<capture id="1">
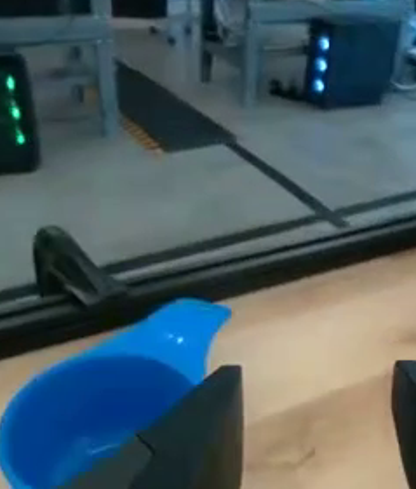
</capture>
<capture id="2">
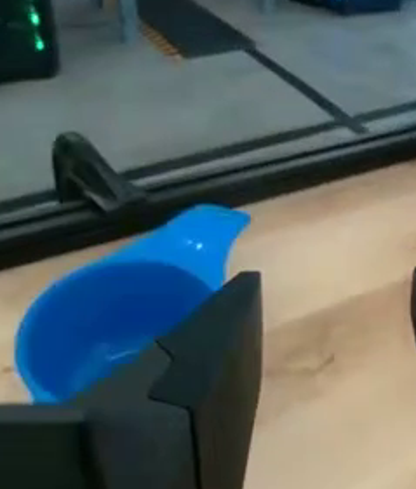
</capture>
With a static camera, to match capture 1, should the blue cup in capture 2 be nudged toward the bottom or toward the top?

toward the bottom

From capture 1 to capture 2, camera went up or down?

down

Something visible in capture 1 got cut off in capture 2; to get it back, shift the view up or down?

up

